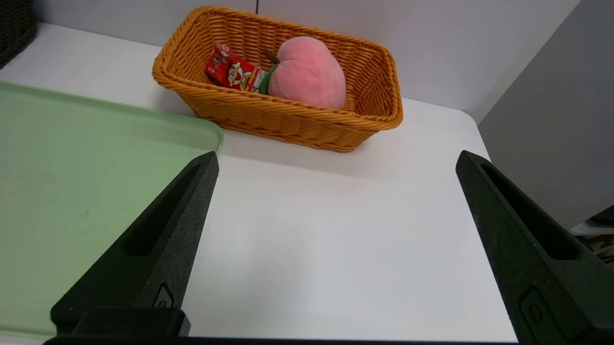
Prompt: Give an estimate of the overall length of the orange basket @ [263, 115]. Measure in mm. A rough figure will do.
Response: At full length, the orange basket @ [263, 115] measures close to 290 mm.

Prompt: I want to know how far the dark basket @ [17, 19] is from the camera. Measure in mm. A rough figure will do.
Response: The camera sees the dark basket @ [17, 19] at a depth of 421 mm.

